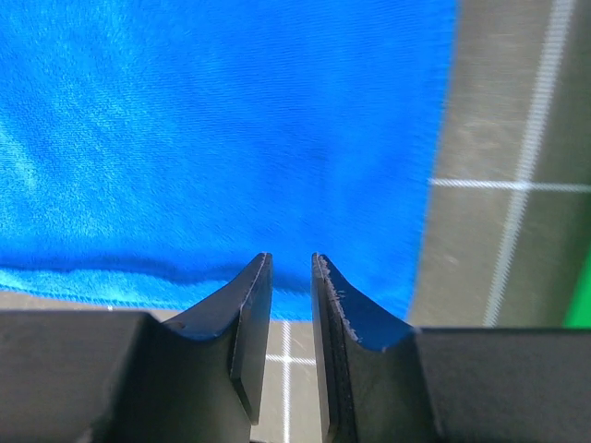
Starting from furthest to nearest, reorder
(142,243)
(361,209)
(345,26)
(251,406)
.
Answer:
1. (142,243)
2. (361,209)
3. (345,26)
4. (251,406)

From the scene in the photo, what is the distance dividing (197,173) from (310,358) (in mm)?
120

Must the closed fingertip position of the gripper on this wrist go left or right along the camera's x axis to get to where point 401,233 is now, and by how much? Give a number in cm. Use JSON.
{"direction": "right", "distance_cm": 5.1}

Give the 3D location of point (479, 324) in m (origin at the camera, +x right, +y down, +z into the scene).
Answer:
(0.093, 0.052, 0.182)

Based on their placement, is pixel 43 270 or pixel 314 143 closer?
pixel 314 143

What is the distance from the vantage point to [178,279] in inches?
7.67

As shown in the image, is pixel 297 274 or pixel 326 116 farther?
pixel 297 274

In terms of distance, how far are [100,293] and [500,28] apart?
0.233 metres

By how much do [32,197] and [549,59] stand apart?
0.251m

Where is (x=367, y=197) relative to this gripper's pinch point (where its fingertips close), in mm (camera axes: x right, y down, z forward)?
(35, -28, 15)

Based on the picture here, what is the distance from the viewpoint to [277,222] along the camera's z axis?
6.92 inches

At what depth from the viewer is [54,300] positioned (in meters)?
0.221

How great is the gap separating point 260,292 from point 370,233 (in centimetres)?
8.0

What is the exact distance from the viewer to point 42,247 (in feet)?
0.669

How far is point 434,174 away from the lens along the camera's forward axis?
0.161 meters

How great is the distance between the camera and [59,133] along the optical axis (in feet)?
0.583

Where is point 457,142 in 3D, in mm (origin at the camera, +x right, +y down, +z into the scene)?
(69, -34, 155)

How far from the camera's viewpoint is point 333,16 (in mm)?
142

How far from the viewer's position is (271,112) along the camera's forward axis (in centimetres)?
15.9

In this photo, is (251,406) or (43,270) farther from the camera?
(43,270)

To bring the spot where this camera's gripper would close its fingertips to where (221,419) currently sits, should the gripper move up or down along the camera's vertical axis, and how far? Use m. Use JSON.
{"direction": "down", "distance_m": 0.019}

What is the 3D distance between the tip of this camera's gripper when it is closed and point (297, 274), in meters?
0.035

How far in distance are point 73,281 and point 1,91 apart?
0.339 ft

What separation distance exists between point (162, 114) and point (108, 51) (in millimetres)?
36

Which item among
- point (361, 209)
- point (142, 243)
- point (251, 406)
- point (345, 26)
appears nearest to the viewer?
point (251, 406)

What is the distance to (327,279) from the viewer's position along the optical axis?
113 millimetres

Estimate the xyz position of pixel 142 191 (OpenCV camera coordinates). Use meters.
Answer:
(-0.078, -0.015, 0.182)
